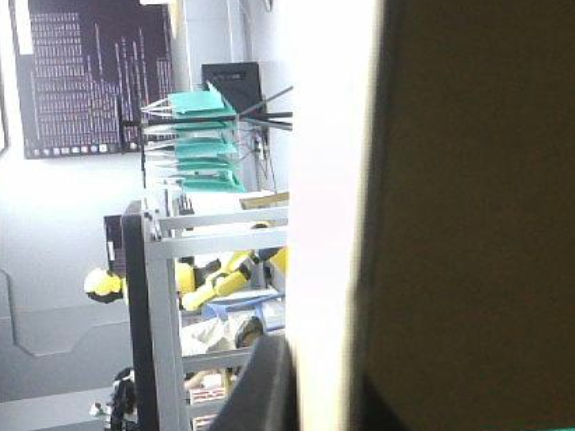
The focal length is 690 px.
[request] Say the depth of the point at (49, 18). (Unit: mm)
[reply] Roughly 4450 millimeters.
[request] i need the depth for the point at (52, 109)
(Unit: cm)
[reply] Roughly 453.1 centimeters.
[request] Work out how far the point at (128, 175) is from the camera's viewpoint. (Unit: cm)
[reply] Roughly 467.0 centimeters.
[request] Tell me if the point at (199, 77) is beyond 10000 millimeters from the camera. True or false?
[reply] False.
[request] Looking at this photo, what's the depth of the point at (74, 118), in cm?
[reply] Roughly 455.8 centimeters.
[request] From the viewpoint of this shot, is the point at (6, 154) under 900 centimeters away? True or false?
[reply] True.
